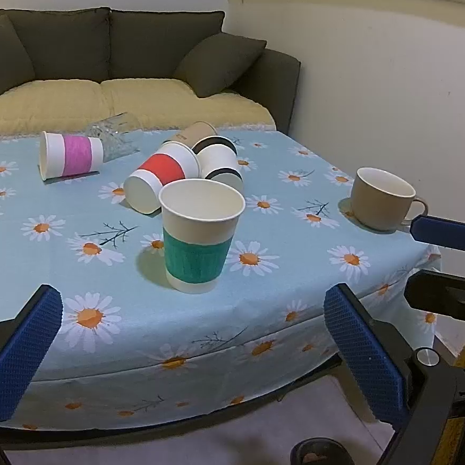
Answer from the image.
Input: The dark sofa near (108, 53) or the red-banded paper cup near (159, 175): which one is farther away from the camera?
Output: the dark sofa
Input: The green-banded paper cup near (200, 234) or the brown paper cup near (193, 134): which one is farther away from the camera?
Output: the brown paper cup
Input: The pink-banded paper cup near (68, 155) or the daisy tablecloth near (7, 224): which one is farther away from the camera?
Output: the pink-banded paper cup
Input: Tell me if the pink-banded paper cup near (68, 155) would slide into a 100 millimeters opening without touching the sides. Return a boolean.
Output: true
